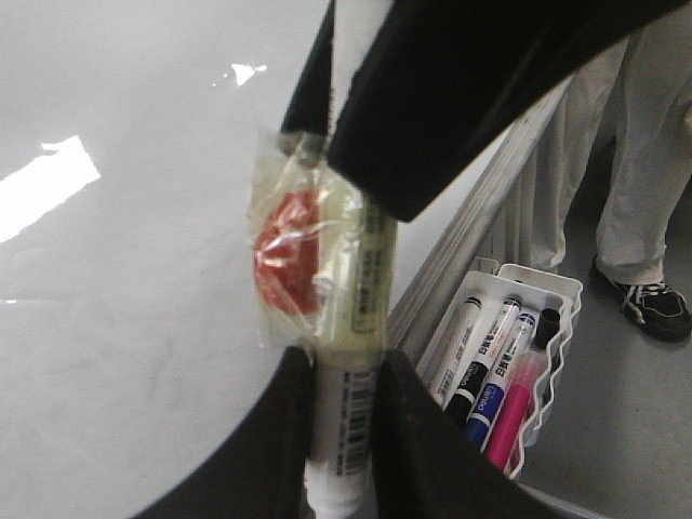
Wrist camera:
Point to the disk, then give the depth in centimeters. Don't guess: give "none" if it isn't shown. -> none
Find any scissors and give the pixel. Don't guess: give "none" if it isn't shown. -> none
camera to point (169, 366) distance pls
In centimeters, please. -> Approx. 17.6 cm.
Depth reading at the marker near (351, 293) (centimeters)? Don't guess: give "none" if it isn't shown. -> Approx. 9.5 cm.
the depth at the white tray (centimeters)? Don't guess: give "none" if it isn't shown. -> Approx. 44.2 cm.
